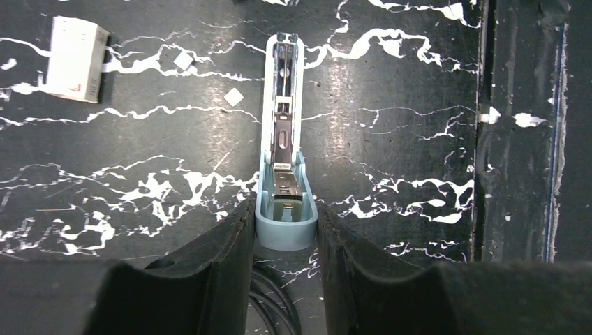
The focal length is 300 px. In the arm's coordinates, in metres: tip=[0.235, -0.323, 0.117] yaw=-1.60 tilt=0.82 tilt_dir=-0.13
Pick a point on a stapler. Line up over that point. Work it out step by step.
Stapler: at (285, 149)
Where the gripper would land: (285, 206)
Offset right in the image ≈ 0.001 m
Offset up in the image ≈ 0.028 m
Image right, in the arm's axes = (cos(yaw), sin(yaw)) = (cos(-1.60), sin(-1.60)) = (-0.029, -1.000)
Image up, in the arm's axes = (-sin(yaw), cos(yaw)) = (1.000, -0.029)
Move = offset right × image right + offset up × image up = 0.001 × (-0.029, -1.000) + 0.028 × (1.000, -0.029) = (0.028, -0.002) m
Goal = tip + move = (0.235, -0.323) + (0.028, -0.002) = (0.263, -0.325) m
Distance to move = √(0.028² + (-0.002)²) = 0.028 m
Already lined up (within 0.02 m)? 0.028 ≥ 0.02, so no
